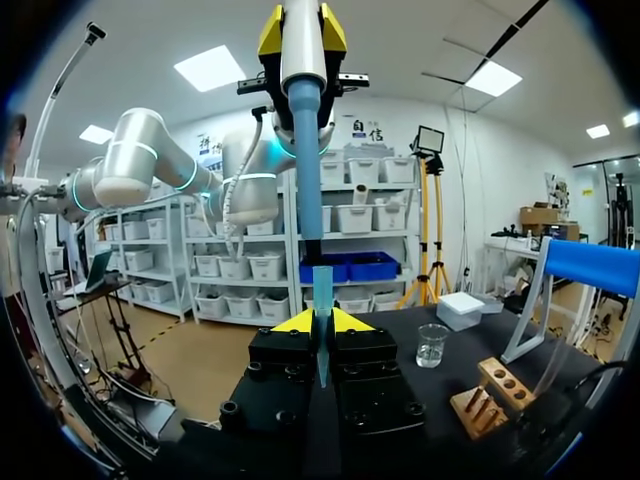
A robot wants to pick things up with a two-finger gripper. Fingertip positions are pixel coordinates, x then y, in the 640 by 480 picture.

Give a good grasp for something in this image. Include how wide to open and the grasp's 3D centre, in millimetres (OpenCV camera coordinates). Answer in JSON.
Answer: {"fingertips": [[412, 341], [449, 344]], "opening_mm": 86, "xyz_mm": [226, 232, 360]}

